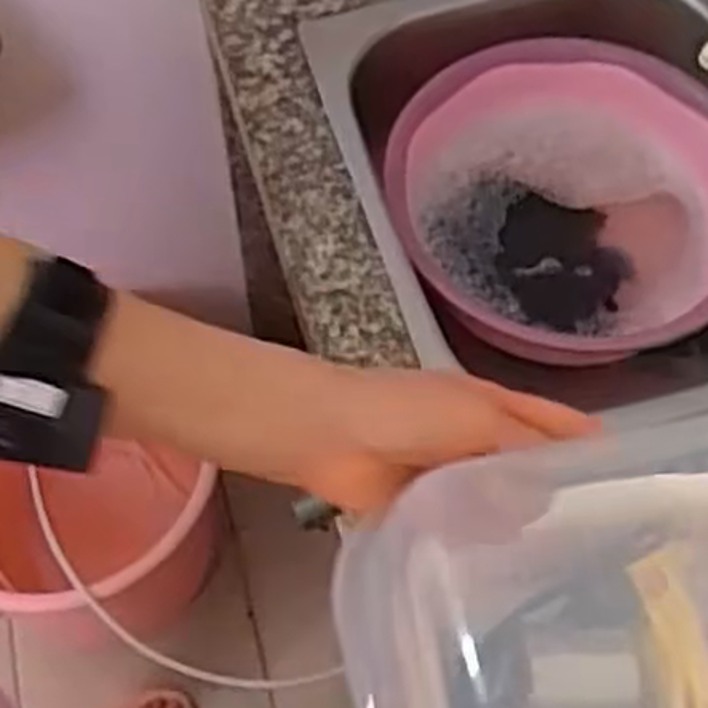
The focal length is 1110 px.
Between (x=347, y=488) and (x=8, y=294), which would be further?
(x=347, y=488)

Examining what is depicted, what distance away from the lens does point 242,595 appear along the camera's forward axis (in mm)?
1578

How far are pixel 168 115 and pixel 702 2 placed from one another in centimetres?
56.3

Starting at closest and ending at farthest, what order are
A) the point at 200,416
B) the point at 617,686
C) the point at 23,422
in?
the point at 23,422
the point at 200,416
the point at 617,686

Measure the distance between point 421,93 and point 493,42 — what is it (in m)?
0.088

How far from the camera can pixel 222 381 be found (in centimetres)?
47.2

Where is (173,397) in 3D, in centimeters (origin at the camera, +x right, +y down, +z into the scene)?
(-7.5, 1.7, 47.0)

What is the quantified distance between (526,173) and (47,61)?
0.489 metres

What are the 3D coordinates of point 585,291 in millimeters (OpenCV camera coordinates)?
(190, -52, 915)

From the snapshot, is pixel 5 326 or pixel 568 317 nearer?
pixel 5 326

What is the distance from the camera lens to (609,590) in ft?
1.989

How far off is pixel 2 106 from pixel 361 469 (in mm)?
713

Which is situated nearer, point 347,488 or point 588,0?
point 347,488

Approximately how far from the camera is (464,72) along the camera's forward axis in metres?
0.968

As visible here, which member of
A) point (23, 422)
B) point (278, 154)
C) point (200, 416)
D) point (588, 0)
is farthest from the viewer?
point (588, 0)

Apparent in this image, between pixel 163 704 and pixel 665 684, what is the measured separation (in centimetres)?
100.3

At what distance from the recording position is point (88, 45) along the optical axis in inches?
43.74

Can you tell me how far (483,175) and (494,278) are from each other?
0.339 ft

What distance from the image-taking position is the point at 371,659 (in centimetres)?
49.1

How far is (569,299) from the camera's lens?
909mm

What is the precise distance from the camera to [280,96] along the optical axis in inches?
35.22

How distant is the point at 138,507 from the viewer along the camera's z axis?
1543 mm

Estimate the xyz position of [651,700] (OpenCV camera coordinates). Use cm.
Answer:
(14.8, 17.0, 58.3)
